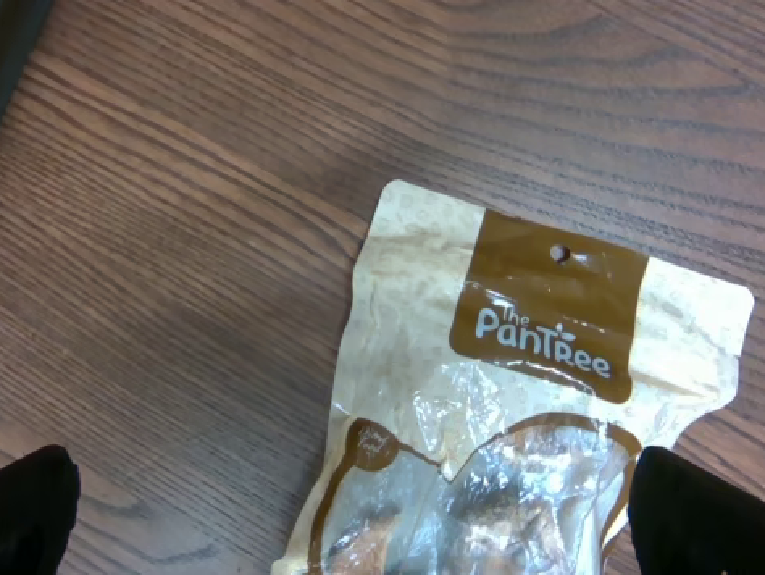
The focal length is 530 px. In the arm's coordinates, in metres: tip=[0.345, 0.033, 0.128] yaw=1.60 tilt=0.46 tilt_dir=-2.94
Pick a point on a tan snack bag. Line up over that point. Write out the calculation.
Tan snack bag: pixel (543, 348)
Going straight down, the gripper lands at: (367, 374)
Error right in the image ≈ 0.066 m
Error up in the image ≈ 0.014 m
Image right, in the arm's axes = (cos(yaw), sin(yaw)) = (cos(1.60), sin(1.60)) = (-0.029, 1.000)
Image up, in the arm's axes = (-sin(yaw), cos(yaw)) = (-1.000, -0.029)
Move = error right * image right + error up * image up = 0.066 * (-0.029, 1.000) + 0.014 * (-1.000, -0.029) = (-0.016, 0.066) m
New position = tip + move = (0.345, 0.033) + (-0.016, 0.066) = (0.329, 0.099) m
Distance to move = sqrt((-0.016)^2 + 0.066^2) = 0.068 m
Lined up before moving (within 0.02 m)? 0.068 >= 0.02, so no
